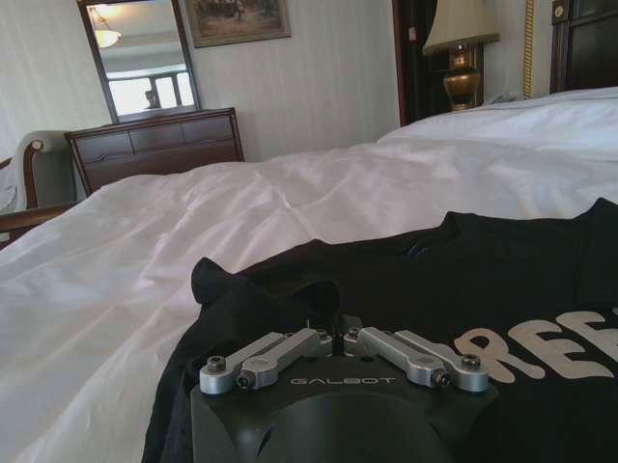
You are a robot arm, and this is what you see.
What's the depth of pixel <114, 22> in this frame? 2.812m.
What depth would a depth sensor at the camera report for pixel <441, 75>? 3.363m.
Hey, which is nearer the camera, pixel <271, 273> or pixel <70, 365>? Pixel <70, 365>.
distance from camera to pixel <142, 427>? 0.209m.
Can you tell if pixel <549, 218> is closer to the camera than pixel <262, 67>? Yes.
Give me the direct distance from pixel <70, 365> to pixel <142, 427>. 0.111m.
